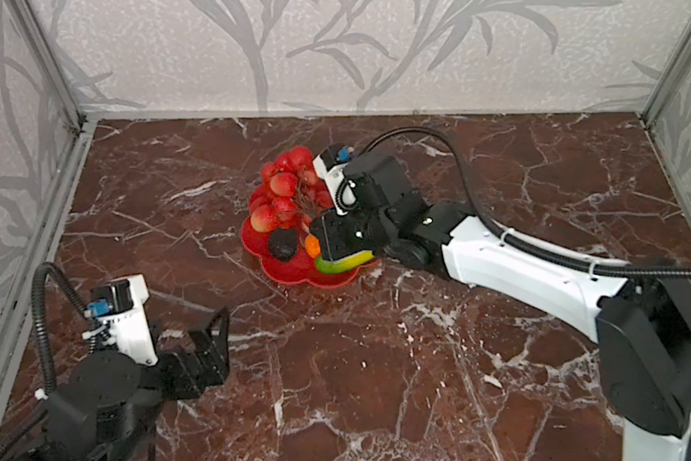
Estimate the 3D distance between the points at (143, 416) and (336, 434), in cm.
35.1
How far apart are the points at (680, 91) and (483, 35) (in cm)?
41.4
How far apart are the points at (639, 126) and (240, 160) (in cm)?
81.2
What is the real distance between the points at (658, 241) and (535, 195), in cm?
21.7
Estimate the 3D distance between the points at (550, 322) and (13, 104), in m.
0.977
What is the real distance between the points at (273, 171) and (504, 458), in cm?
52.2
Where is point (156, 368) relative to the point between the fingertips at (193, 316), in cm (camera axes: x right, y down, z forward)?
-1.3, 2.7, -10.4
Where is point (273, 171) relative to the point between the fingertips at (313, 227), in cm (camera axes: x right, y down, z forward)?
-6.5, -8.2, 5.0
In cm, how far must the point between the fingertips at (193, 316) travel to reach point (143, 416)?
15.3
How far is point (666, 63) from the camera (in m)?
1.188
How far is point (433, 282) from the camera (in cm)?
99.8
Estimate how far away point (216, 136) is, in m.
1.209
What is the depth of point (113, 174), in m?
1.146
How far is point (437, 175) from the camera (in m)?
1.152
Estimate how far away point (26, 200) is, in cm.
111.4
